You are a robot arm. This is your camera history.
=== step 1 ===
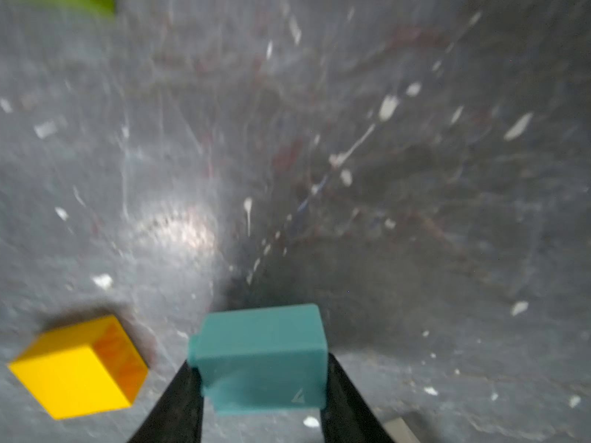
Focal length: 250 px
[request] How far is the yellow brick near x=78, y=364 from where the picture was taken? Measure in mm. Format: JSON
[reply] {"answer_mm": 84}
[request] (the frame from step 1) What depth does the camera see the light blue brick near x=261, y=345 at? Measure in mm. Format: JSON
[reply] {"answer_mm": 76}
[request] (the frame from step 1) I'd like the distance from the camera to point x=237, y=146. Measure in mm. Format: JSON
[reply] {"answer_mm": 74}
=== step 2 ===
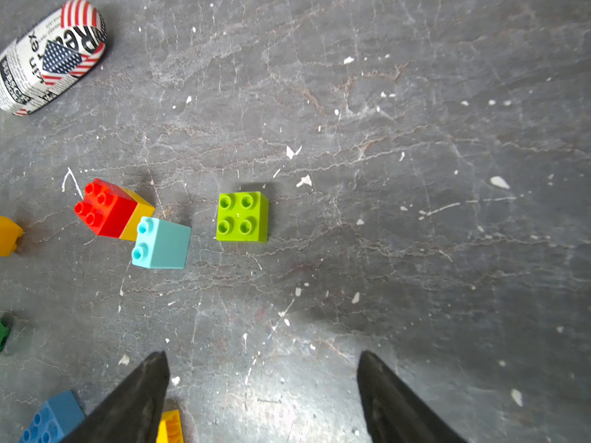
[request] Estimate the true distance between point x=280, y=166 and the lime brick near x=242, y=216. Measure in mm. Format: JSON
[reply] {"answer_mm": 49}
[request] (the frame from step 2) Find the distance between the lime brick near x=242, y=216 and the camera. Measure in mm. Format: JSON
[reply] {"answer_mm": 163}
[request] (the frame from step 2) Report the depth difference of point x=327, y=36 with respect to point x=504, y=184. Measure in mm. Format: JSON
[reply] {"answer_mm": 39}
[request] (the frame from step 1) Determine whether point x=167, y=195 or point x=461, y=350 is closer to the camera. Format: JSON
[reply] {"answer": "point x=167, y=195"}
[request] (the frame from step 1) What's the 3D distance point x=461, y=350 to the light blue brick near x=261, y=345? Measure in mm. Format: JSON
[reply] {"answer_mm": 84}
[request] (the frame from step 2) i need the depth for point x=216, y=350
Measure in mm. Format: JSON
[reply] {"answer_mm": 173}
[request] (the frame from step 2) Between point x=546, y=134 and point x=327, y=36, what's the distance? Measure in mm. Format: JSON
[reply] {"answer_mm": 150}
